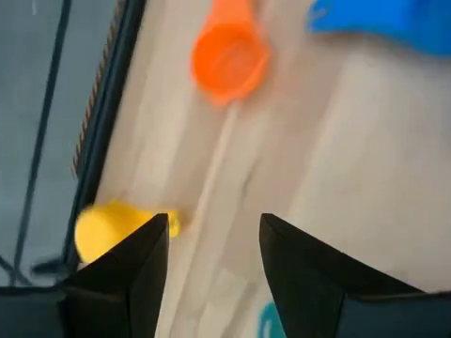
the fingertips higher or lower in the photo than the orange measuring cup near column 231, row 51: Lower
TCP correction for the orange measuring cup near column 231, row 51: Right 3.6 cm and up 6.6 cm
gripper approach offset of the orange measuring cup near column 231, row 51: 23.2 cm
